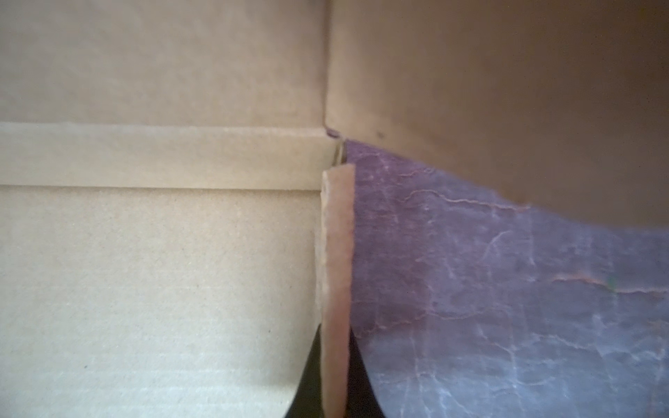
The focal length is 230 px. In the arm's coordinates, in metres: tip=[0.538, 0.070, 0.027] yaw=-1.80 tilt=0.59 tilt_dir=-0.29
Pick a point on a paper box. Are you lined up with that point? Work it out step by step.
Paper box: pixel (212, 251)
Going straight down, the gripper lands at: (331, 330)
Error right in the image ≈ -0.051 m
Error up in the image ≈ 0.031 m
Image right, in the arm's axes = (cos(yaw), sin(yaw)) = (cos(-1.80), sin(-1.80)) = (-0.227, -0.974)
Image up, in the arm's axes = (-sin(yaw), cos(yaw)) = (0.974, -0.227)
Move = error right * image right + error up * image up = -0.051 * (-0.227, -0.974) + 0.031 * (0.974, -0.227) = (0.042, 0.043) m
Goal = tip + move = (0.538, 0.070) + (0.042, 0.043) = (0.580, 0.113) m
Distance to move = sqrt(0.042^2 + 0.043^2) = 0.060 m
Lined up (within 0.02 m)? 0.060 >= 0.02, so no
